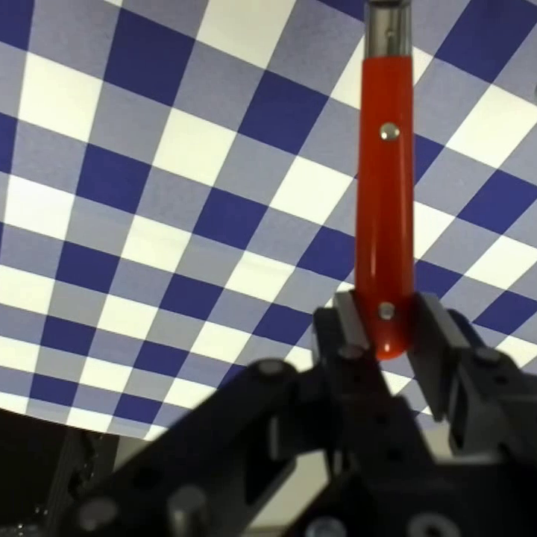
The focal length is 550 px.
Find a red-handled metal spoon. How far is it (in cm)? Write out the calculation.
Location: (386, 194)
Opposite edges: (356, 180), (413, 180)
Size in the image = 413 - 356 = 57 px
Real size ≈ 1.6 cm
Depth = focal length * real size / size in the image = 550 * 1.6 / 57 = 15.4 cm
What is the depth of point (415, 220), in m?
0.379
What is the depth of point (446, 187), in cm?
36.0
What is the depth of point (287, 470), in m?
0.124
